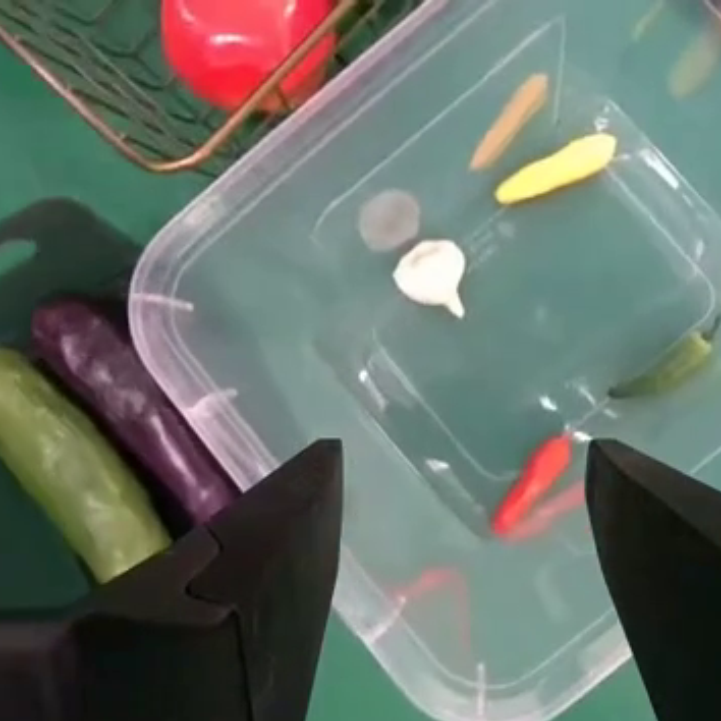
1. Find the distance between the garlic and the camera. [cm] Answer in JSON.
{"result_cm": 33.3}
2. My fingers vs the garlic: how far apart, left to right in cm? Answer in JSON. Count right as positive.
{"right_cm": -0.6}
